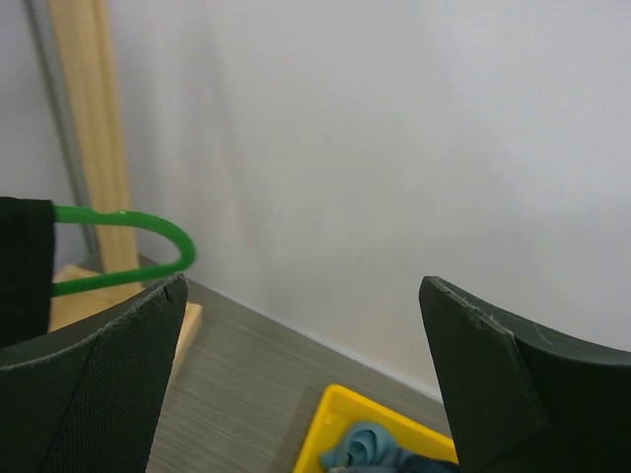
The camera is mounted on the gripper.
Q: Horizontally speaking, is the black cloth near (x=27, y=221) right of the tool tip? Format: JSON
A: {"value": false}
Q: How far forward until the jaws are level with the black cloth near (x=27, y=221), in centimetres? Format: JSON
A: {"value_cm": 7}
